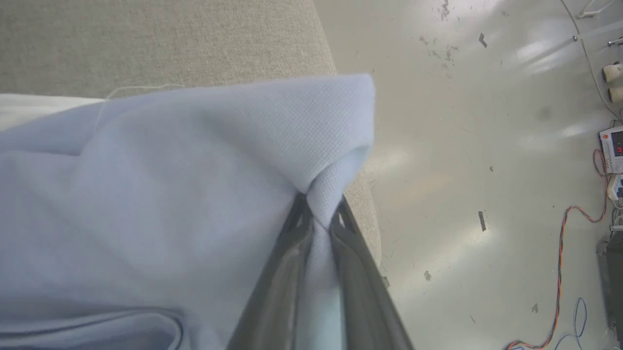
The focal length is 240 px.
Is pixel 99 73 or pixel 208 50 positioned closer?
pixel 99 73

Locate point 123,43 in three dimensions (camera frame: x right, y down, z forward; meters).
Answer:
(-0.123, -0.085, 0.151)

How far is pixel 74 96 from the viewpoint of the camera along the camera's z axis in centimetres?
14.1

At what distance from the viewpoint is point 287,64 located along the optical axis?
0.199m

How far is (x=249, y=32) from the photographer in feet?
0.625

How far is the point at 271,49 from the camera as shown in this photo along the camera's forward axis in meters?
0.196

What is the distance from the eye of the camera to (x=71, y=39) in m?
0.139

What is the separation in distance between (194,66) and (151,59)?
0.026 m

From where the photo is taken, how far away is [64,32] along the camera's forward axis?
0.137 m

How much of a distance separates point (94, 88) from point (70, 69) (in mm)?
16

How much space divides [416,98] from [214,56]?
67.3 cm

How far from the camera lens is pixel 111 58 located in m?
0.148

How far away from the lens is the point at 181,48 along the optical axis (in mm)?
165

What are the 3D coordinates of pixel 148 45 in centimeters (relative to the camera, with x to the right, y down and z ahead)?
(-11.0, -8.6, 15.7)

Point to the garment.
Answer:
(194, 195)
